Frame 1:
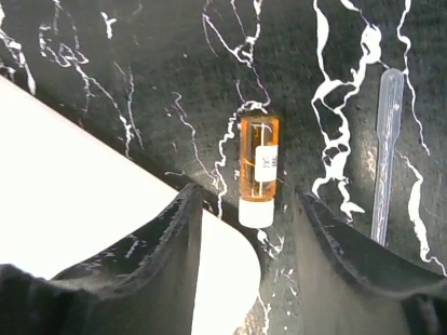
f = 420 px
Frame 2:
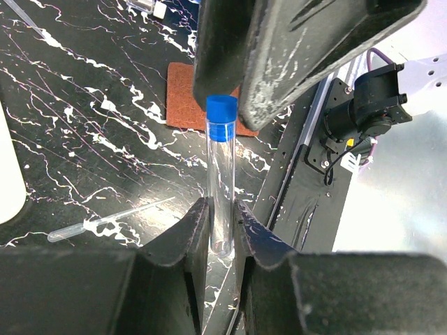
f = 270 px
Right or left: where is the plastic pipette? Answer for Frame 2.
left

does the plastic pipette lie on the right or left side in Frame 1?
right

